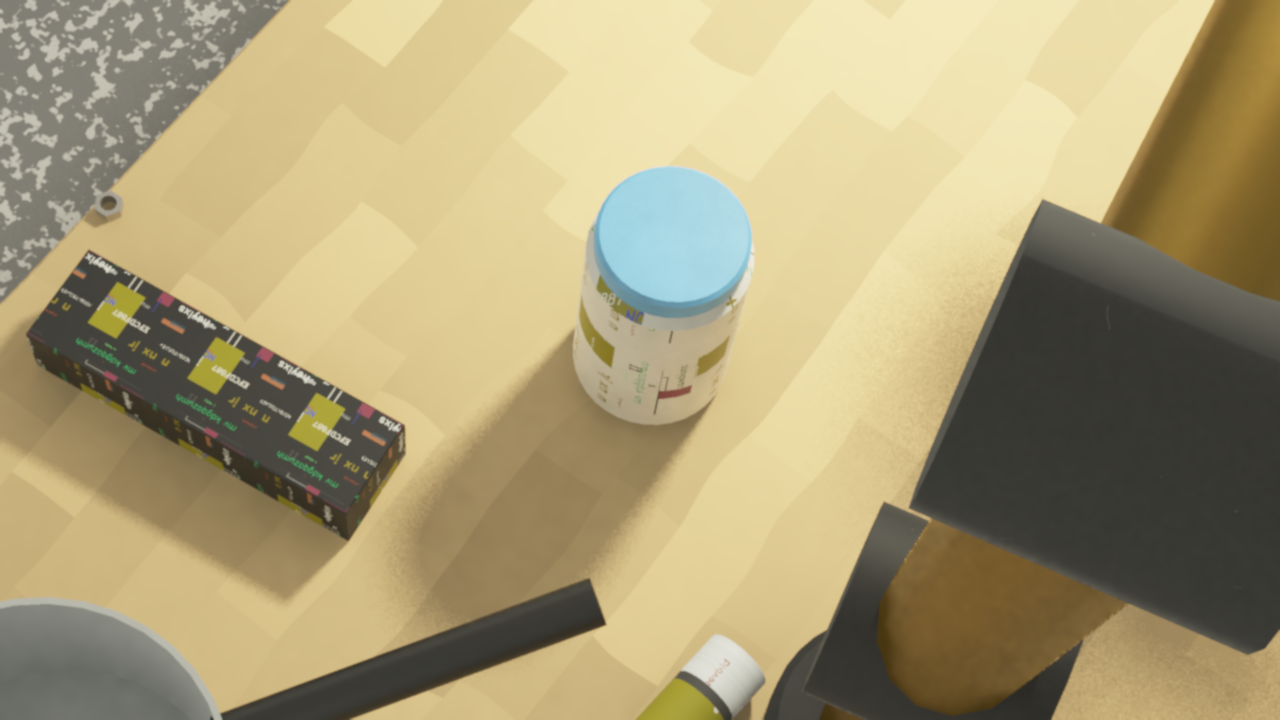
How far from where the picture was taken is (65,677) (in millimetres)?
1135

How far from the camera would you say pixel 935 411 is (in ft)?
4.025

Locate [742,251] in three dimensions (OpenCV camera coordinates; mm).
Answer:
(46, -49, 1100)

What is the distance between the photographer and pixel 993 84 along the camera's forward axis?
130.5 centimetres

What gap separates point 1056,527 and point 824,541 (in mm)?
604

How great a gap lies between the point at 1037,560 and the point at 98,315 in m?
0.663

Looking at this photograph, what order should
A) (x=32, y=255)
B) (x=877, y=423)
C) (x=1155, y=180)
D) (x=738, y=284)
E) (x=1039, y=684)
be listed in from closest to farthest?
(x=1155, y=180) < (x=1039, y=684) < (x=738, y=284) < (x=877, y=423) < (x=32, y=255)

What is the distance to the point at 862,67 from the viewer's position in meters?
1.303

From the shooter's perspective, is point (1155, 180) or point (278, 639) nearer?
point (1155, 180)

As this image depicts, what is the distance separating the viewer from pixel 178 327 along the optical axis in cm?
117.1

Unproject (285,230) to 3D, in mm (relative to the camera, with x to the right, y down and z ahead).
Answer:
(-179, -65, 1240)

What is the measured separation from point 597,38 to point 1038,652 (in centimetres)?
59.2

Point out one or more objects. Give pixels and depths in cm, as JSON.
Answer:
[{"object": "box", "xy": [218, 394], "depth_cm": 115.9}, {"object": "battery", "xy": [709, 685], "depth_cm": 112.7}]

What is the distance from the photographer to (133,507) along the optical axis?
3.855 feet

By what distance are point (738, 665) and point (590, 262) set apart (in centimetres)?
19.8

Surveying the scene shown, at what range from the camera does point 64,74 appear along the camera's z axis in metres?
2.052

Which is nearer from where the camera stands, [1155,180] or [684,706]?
[1155,180]

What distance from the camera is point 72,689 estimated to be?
1133 mm
